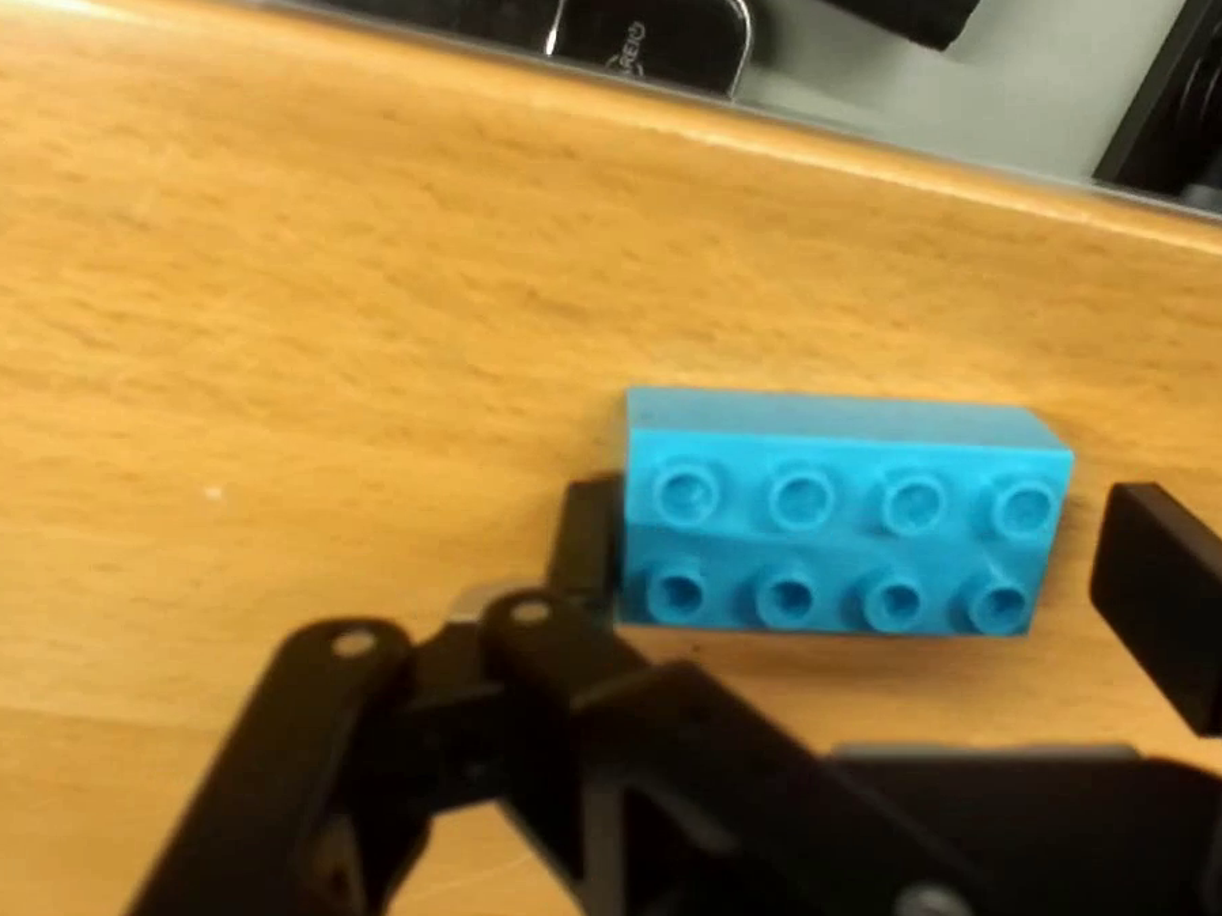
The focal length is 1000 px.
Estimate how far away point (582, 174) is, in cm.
15.0
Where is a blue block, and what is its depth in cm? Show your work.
Position in the image: (848, 532)
Edges: (623, 505), (1056, 525)
Span in pixels = √((1056 - 623)² + (525 - 505)²) = 433 px
Physical span ≈ 6.7 cm
Depth = focal length · physical span / span in pixels = 1000 · 6.7 / 433 = 15.5 cm
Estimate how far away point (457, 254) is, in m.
0.153
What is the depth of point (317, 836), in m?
0.082
